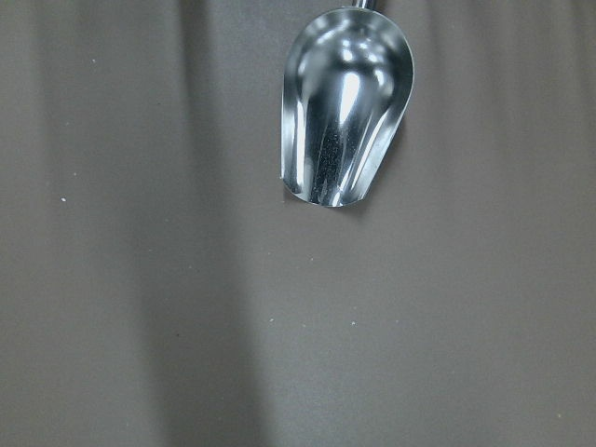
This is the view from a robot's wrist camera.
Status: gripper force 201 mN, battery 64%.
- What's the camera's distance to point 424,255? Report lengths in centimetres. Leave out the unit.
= 35.4
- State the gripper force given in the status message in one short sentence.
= The gripper force is 201 mN.
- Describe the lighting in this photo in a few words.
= Dim, with soft shadow bands
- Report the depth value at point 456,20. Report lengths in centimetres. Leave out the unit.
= 35.3
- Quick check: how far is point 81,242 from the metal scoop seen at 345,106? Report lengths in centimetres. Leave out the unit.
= 24.1
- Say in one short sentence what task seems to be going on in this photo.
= The task isn't clear, but it may involve picking up the metal scoop lying on the grey surface.
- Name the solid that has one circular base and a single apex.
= A cone
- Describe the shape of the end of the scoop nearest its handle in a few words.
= Rounded and hollow, like a bowl
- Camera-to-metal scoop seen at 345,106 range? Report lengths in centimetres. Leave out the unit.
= 33.0
